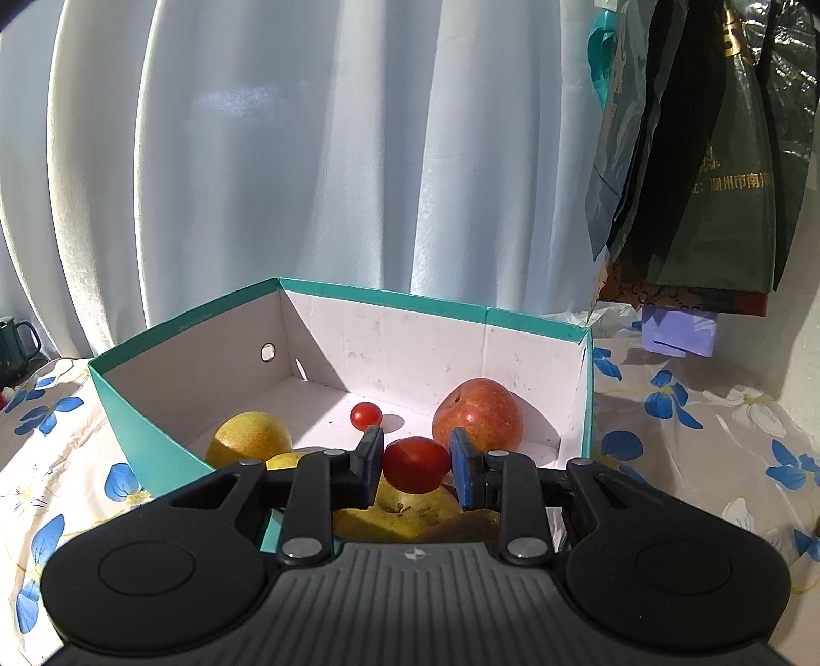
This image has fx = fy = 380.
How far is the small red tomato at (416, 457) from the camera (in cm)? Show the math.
Actual size ≈ 2.0 cm
Edge pixels: (416, 436), (416, 494)
Apparent size = 494 - 436 = 58 px
Distance from the camera = focal length × actual size / apparent size = 380 × 2.0 / 58 = 13.1 cm
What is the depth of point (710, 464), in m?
0.25
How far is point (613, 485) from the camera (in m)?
0.07
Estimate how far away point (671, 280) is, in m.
0.26
